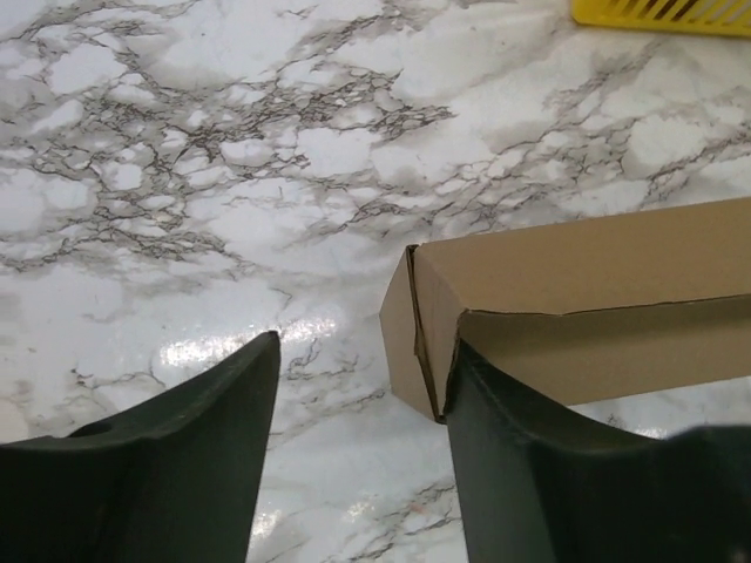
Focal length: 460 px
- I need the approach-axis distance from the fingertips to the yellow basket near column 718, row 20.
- Roughly 31.7 cm.
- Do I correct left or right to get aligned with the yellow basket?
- Right.
